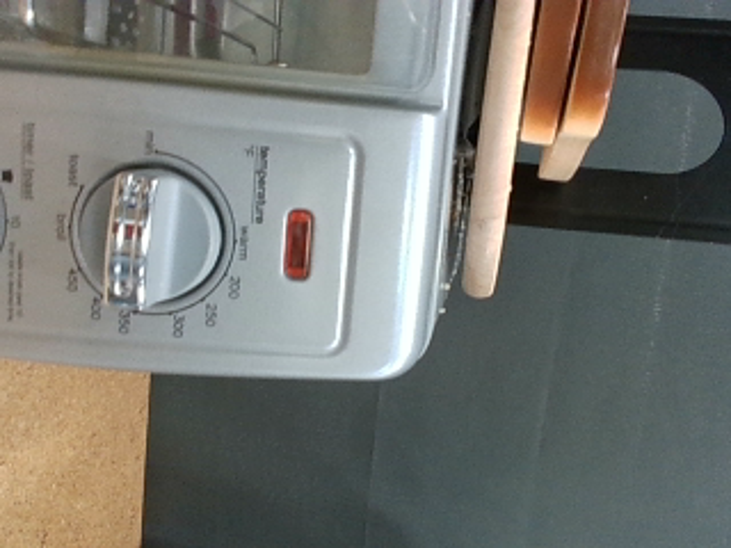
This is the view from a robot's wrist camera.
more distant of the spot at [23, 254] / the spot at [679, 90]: spot at [679, 90]
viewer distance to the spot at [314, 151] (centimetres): 18.9
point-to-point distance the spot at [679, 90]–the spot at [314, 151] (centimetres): 38.5
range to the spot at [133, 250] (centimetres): 16.9
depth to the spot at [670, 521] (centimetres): 50.8
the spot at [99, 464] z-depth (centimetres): 51.9
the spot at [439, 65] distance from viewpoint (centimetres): 19.4
